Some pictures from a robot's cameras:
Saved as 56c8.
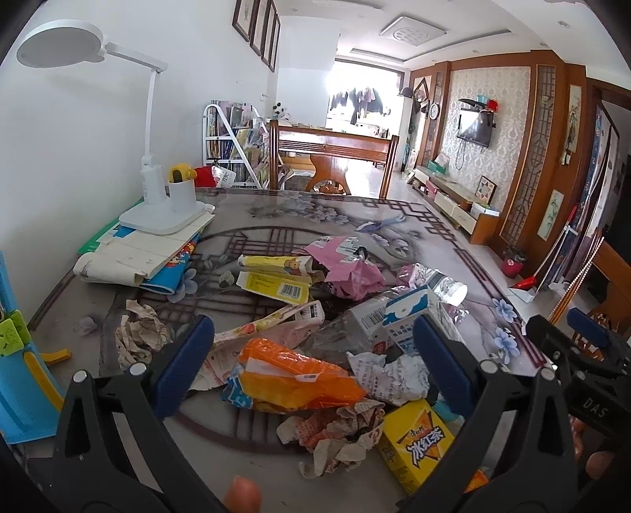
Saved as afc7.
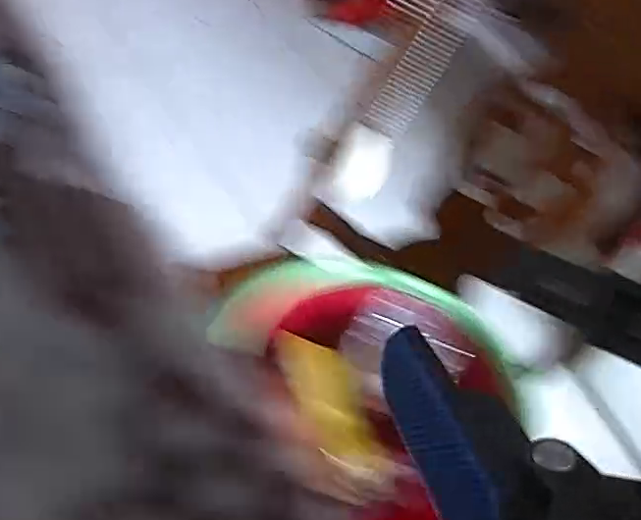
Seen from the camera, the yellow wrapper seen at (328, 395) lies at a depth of 42.0 cm.
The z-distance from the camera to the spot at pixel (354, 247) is 73.0 cm.
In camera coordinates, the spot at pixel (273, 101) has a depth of 165.2 cm.
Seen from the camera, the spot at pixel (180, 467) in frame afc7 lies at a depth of 21.5 cm.
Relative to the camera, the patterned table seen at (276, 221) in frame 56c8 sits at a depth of 54.2 cm.
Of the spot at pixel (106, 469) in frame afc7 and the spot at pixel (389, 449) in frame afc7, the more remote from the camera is the spot at pixel (389, 449) in frame afc7.
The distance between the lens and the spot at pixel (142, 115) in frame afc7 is 138.5 cm.
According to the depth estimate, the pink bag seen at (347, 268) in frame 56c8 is 25.7 cm from the camera.
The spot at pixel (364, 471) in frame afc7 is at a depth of 39.3 cm.
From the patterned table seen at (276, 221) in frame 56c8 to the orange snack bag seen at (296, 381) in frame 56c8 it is 42.7 cm.
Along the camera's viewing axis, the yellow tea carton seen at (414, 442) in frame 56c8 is 14.1 cm out.
